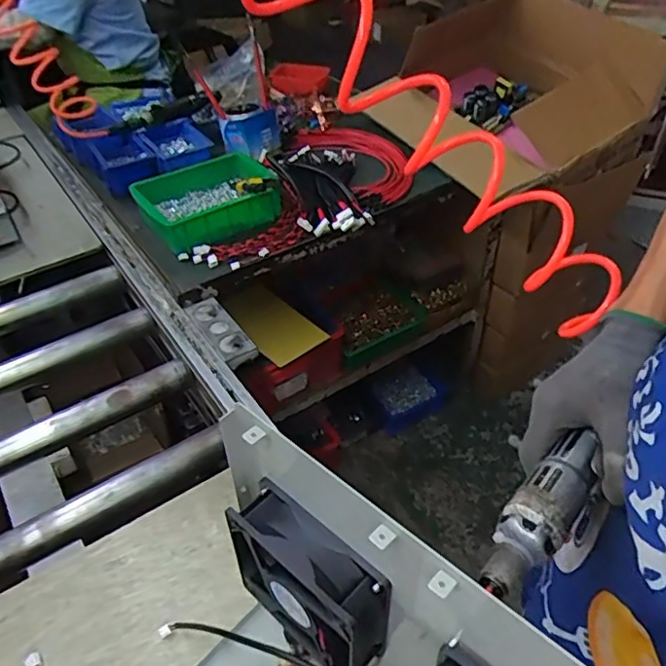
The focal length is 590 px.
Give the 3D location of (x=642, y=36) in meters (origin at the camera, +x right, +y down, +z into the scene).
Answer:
(0.635, -0.609, 1.218)

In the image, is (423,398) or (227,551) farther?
(423,398)

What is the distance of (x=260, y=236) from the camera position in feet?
3.51

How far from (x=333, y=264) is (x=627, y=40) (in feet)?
2.55

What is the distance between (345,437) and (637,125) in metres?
1.04

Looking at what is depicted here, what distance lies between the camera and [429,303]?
1486 mm

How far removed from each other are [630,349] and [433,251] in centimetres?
112.1

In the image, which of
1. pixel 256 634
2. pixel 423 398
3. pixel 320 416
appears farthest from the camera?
pixel 423 398

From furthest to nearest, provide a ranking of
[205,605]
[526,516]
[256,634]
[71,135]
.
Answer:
[71,135]
[205,605]
[256,634]
[526,516]

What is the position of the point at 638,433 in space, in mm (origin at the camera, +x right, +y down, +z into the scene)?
(174, 57, 338)

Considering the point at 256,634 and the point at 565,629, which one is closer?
the point at 565,629

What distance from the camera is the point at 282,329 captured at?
4.180 ft

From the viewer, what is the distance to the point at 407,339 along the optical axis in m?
1.42

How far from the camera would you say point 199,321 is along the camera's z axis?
0.94 m

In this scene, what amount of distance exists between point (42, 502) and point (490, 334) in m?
1.17

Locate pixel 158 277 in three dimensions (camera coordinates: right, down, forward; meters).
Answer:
(-0.297, -0.095, 1.007)

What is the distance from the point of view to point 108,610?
60.8 centimetres

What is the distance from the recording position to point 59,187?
1.24 m

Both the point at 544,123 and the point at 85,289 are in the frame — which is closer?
the point at 85,289

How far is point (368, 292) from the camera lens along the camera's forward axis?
4.835ft

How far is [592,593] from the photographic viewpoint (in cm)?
43.3

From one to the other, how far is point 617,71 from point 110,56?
4.113 ft

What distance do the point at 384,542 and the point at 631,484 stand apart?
0.486 feet
